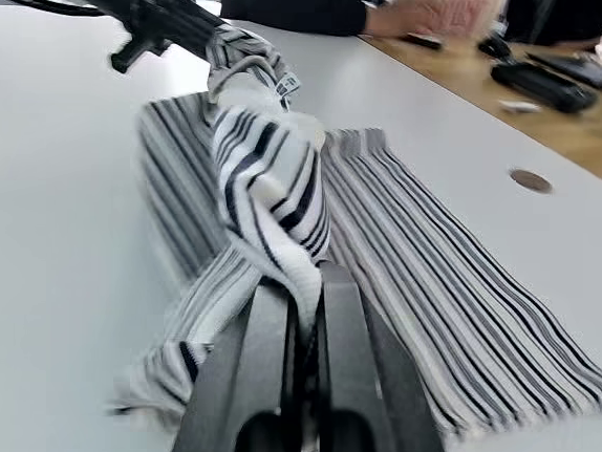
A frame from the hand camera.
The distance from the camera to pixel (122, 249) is 22.7 centimetres.
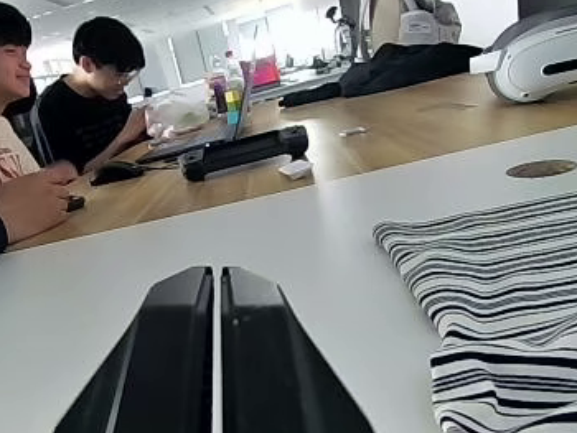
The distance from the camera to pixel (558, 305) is 24.1 centimetres.
